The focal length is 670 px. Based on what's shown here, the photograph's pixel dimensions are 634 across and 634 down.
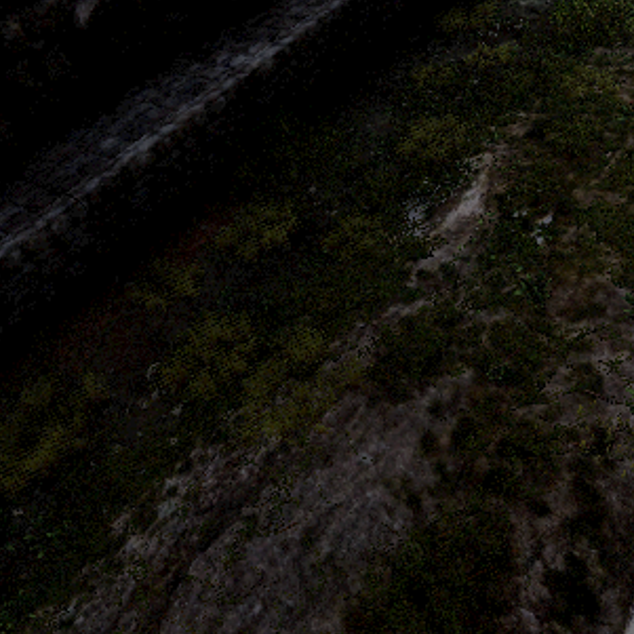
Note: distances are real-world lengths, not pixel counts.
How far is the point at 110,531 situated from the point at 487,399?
9.24 ft

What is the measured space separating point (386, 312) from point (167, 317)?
2181mm

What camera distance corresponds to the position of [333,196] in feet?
23.3

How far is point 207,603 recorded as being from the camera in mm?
4461

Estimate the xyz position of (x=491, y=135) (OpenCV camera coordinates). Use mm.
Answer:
(1877, -1960, 6976)

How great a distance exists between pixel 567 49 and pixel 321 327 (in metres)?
5.17

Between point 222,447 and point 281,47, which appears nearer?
point 222,447

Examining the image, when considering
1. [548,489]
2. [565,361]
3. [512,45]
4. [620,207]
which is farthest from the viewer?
[512,45]

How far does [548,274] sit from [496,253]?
0.50 metres

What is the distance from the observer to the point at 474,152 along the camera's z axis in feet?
22.9

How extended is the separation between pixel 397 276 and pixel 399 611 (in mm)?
2735

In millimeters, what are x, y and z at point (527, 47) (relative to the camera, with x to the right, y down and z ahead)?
(2767, -3546, 8347)

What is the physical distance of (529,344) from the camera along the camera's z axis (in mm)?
4970

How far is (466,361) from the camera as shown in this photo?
17.0ft

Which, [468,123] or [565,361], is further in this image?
[468,123]

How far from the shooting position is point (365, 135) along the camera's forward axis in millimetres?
7813

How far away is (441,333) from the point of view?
17.2ft

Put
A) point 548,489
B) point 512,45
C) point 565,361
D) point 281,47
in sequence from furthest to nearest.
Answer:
1. point 512,45
2. point 281,47
3. point 565,361
4. point 548,489

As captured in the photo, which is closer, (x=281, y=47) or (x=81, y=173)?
(x=81, y=173)

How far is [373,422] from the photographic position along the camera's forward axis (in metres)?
5.01

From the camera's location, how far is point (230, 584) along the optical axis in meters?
4.50

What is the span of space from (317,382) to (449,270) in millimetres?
1571

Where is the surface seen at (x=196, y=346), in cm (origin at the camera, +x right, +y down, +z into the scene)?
(-102, 21, 590)
